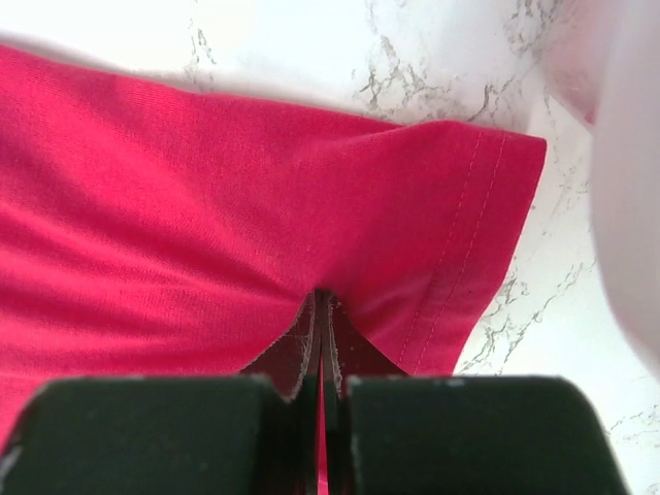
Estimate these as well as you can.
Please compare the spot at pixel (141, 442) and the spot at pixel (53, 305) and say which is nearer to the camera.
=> The spot at pixel (141, 442)
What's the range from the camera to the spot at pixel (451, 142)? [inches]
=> 5.1 inches
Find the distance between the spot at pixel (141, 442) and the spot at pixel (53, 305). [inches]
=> 5.6 inches
